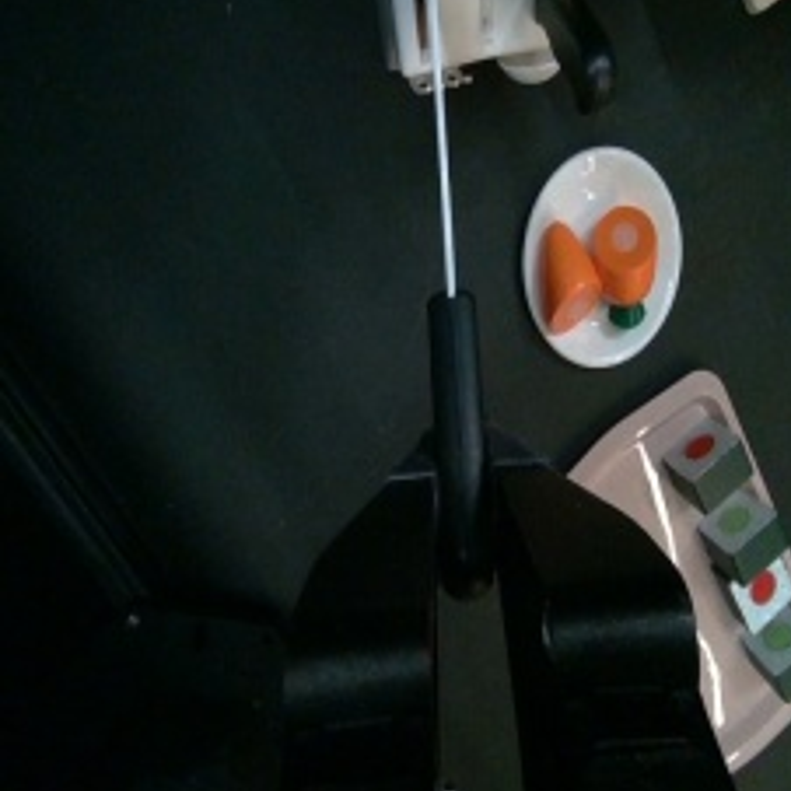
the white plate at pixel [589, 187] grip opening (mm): 96
